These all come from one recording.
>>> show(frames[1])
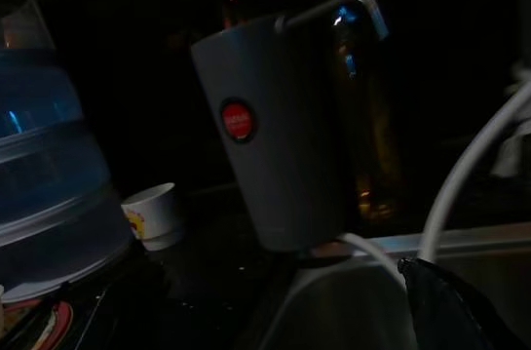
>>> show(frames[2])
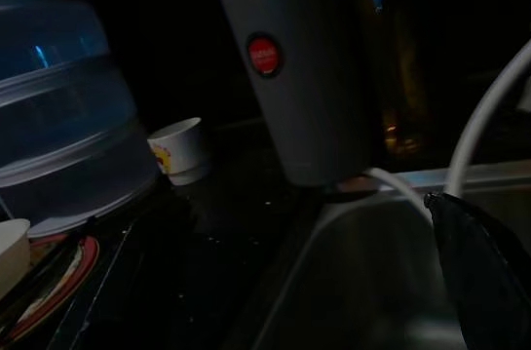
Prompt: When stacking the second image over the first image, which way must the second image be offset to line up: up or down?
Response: Down.

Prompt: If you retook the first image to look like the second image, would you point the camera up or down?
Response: Down.

